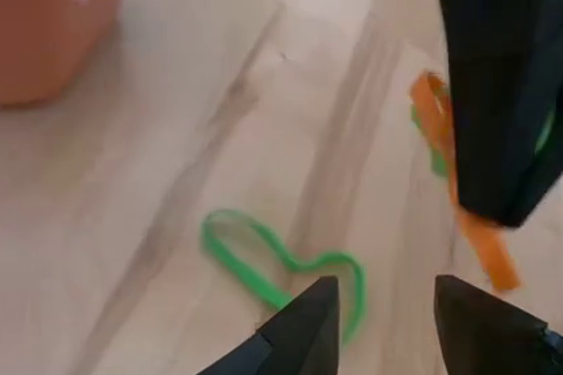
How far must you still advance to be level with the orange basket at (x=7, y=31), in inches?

about 1.4 in

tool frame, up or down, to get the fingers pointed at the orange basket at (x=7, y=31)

up

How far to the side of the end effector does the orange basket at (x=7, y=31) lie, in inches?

4.2 in to the left

